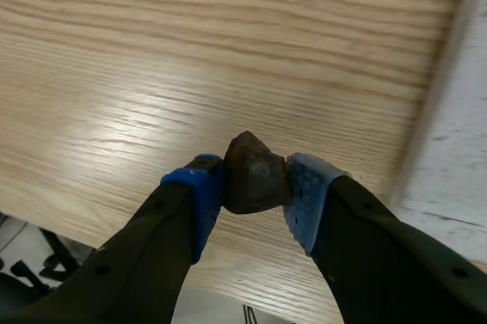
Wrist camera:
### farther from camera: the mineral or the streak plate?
The mineral sits farther back.

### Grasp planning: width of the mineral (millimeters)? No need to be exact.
Just about 24 mm.

